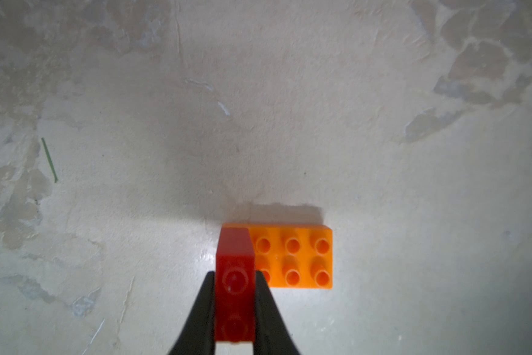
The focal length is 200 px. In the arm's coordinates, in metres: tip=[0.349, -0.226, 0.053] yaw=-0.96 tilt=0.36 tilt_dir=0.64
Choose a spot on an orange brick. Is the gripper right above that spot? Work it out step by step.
Orange brick: at (298, 258)
Where the gripper would land: (237, 282)
Error right in the image ≈ 0.035 m
Error up in the image ≈ -0.002 m
Image right, in the arm's axes = (cos(yaw), sin(yaw)) = (cos(-0.96), sin(-0.96)) = (0.574, -0.819)
Image up, in the arm's axes = (-sin(yaw), cos(yaw)) = (0.819, 0.574)
Move = error right × image right + error up × image up = 0.035 × (0.574, -0.819) + (-0.002) × (0.819, 0.574) = (0.018, -0.030) m
Goal = tip + move = (0.349, -0.226) + (0.018, -0.030) = (0.367, -0.256) m
Length of the move = √(0.018² + (-0.030)²) = 0.035 m
Lined up (within 0.02 m)? 0.035 ≥ 0.02, so no
